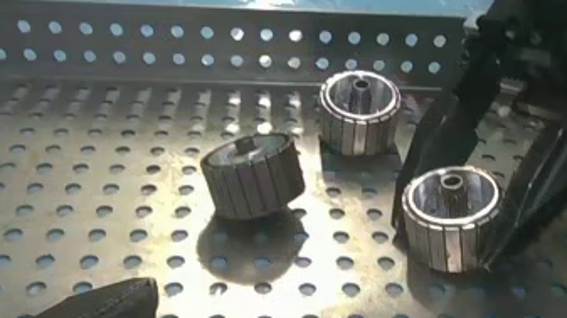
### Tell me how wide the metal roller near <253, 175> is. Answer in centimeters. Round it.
Around 4 centimeters

